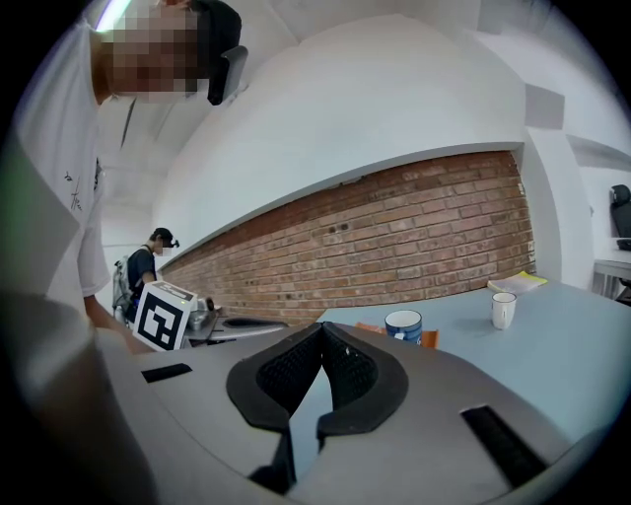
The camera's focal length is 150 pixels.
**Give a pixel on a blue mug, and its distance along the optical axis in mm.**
(403, 324), 264 millimetres

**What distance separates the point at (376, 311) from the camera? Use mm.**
Around 678 millimetres

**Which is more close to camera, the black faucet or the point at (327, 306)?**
No black faucet in this image

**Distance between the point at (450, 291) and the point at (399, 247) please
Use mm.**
Around 341 millimetres

